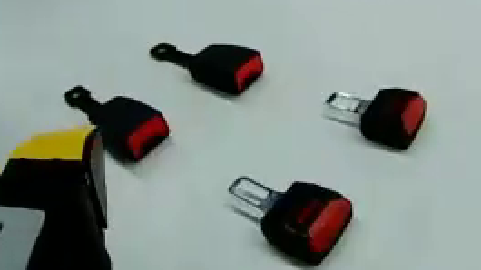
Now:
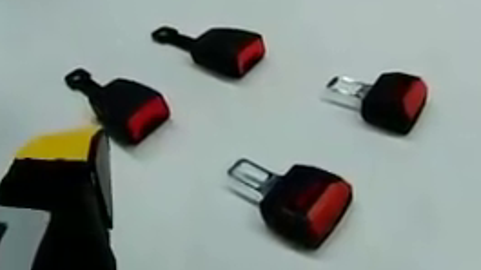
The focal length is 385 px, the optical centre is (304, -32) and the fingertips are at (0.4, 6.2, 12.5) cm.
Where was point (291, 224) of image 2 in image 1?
[293, 241]
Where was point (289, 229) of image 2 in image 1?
[290, 245]
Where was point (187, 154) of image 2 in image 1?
[187, 172]
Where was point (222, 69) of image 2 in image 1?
[220, 86]
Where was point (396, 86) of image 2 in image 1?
[395, 102]
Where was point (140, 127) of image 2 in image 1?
[140, 145]
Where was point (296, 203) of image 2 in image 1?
[297, 220]
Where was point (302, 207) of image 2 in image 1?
[303, 224]
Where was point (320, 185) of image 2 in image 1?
[320, 202]
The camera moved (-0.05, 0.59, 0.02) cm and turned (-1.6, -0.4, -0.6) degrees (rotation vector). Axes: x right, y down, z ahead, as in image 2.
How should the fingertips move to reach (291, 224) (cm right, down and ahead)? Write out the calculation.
Match in image 1: (293, 241)
Lens distortion: too large to triangulate
Estimated depth ≈ 19.9 cm
Right of the camera ≈ -0.8 cm
Down from the camera ≈ 15.9 cm
From the fingertips = (right, down, depth) - fingertips = (-0.8, 15.9, 19.9) - (0.4, 6.2, 12.5) = (-1.2, 9.7, 7.4) cm
Between the fingers? no
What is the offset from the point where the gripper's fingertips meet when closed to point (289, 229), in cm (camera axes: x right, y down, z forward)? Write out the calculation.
Match in image 1: (290, 245)
Lens distortion: too large to triangulate
Estimated depth ≈ 20.0 cm
Right of the camera ≈ -1.0 cm
Down from the camera ≈ 16.4 cm
From the fingertips = (right, down, depth) - fingertips = (-1.0, 16.4, 20.0) - (0.4, 6.2, 12.5) = (-1.4, 10.2, 7.5) cm
Between the fingers? no
